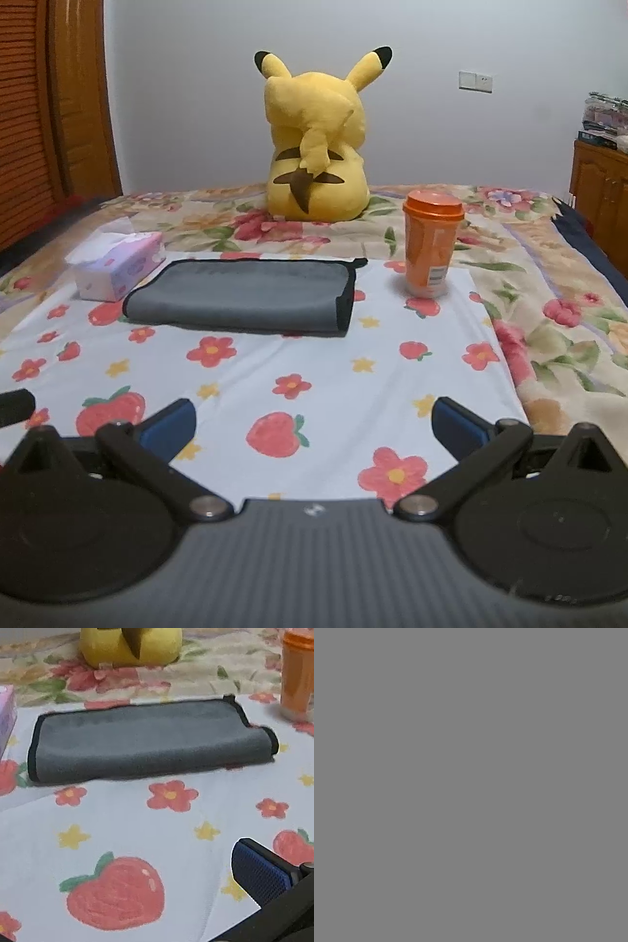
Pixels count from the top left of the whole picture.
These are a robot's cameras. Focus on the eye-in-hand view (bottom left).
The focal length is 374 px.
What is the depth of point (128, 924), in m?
0.26
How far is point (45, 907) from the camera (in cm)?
27.7
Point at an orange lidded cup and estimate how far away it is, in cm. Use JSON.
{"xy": [304, 677], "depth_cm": 49.9}
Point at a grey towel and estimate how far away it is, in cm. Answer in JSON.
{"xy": [152, 740], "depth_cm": 47.1}
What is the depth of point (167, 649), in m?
0.81
